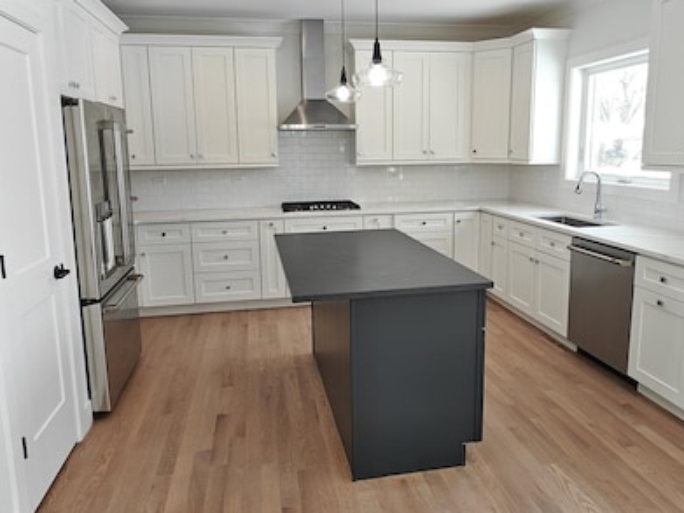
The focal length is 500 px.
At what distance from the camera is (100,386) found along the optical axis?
9.40ft

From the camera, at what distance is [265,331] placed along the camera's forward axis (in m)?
4.24

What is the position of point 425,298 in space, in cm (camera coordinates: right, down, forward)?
(38, 18, 226)

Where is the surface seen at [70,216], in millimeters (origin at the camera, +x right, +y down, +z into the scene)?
(-1383, -212, 2554)

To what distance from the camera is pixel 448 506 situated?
218 centimetres

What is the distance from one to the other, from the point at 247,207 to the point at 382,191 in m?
1.43

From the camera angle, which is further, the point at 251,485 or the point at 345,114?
the point at 345,114

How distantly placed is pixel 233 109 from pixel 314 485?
3398 millimetres

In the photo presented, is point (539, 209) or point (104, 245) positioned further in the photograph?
point (539, 209)

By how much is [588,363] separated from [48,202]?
347 cm

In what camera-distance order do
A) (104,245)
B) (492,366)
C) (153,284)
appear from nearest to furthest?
1. (104,245)
2. (492,366)
3. (153,284)

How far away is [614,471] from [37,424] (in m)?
2.59

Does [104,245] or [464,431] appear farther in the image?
[104,245]

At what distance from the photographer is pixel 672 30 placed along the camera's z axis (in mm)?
2785

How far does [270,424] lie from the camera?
283cm

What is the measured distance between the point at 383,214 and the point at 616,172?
79.1 inches

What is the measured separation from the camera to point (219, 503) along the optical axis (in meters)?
2.23

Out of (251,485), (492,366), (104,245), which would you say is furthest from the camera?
(492,366)

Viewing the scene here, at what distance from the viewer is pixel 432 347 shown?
231cm

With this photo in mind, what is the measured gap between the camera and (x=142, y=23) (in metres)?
4.60

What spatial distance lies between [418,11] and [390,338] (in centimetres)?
351

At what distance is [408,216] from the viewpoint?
4.80m

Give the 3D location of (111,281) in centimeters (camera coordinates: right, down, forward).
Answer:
(-136, 14, 298)
